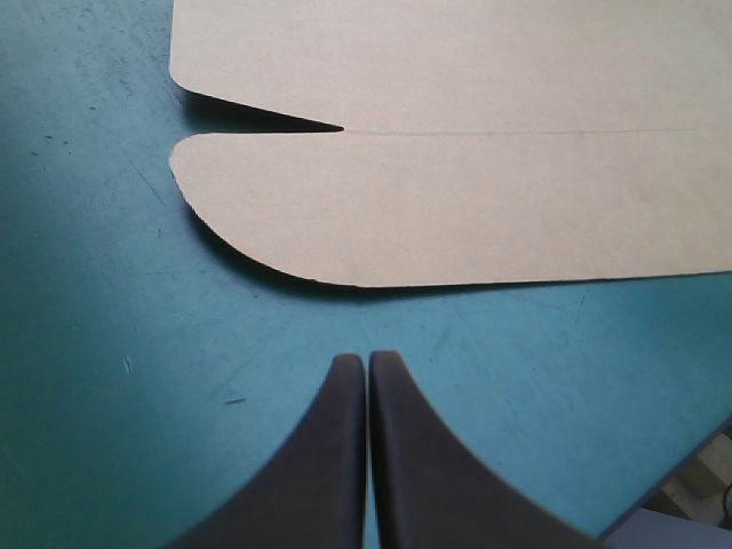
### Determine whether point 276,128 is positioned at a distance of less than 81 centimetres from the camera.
Yes

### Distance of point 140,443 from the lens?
24.1 centimetres

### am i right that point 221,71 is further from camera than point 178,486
Yes

